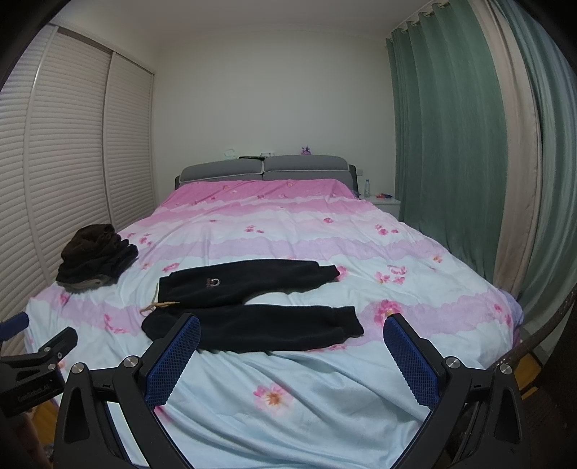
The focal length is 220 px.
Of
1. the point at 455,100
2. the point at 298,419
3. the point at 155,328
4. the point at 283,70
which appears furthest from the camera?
the point at 283,70

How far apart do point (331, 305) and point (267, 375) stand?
10.31 inches

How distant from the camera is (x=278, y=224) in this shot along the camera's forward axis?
102.1cm

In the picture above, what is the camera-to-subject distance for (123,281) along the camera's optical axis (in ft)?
2.051

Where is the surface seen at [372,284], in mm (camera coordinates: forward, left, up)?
(578, -223, -100)

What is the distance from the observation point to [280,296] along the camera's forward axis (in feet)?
1.879

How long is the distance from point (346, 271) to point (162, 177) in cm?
256.1

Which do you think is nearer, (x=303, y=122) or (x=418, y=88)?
(x=418, y=88)

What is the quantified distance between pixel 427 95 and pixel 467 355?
219.3 cm

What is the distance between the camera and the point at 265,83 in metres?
2.021

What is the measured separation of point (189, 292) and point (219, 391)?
32.4cm

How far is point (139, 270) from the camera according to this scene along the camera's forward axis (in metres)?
0.709

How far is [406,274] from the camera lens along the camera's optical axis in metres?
0.615

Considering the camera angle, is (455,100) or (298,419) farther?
(455,100)

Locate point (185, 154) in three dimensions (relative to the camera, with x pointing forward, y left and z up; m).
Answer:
(2.239, 1.240, 1.095)

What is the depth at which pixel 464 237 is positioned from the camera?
137.2 centimetres

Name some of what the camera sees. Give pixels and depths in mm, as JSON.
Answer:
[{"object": "bottle", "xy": [367, 188], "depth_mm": 2488}]

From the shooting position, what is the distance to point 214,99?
2.039m
